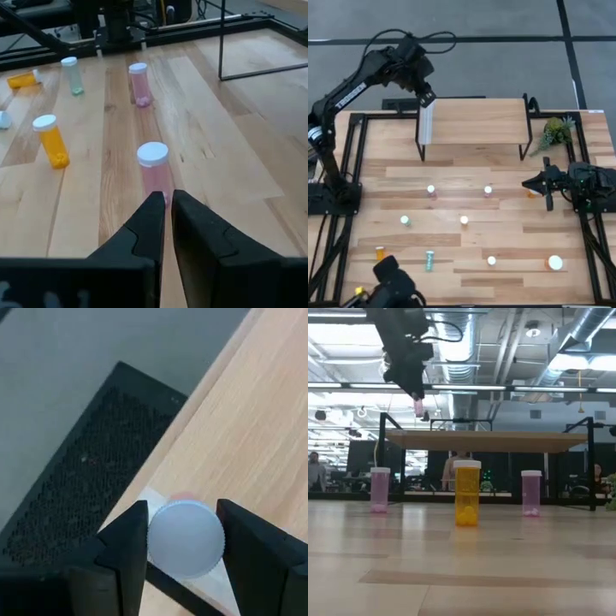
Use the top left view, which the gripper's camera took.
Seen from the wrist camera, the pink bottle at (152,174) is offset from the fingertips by 0.2 cm left.
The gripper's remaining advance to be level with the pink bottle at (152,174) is 11.6 cm.
